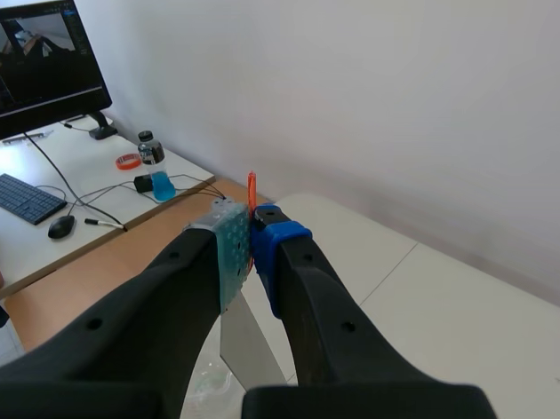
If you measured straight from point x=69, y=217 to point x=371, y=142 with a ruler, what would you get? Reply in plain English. Point x=371, y=142 lies at a distance from point x=69, y=217 of about 91.4 centimeters.
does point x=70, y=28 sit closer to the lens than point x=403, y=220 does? no
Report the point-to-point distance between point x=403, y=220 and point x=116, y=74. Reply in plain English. As the crow flies, point x=403, y=220 to point x=116, y=74 is 127.6 centimeters.
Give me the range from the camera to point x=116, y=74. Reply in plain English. The range from the camera to point x=116, y=74 is 141.2 centimeters.
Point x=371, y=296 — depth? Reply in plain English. As far as I can tell, point x=371, y=296 is 50.4 centimeters from the camera.
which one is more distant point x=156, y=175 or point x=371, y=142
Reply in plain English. In this photo, of point x=156, y=175 and point x=371, y=142, the more distant one is point x=156, y=175.
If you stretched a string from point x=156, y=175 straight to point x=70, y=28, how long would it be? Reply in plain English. distance from point x=156, y=175 to point x=70, y=28 is roughly 60.7 centimeters
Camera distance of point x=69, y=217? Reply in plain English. The distance between the lens and point x=69, y=217 is 106.2 centimeters.
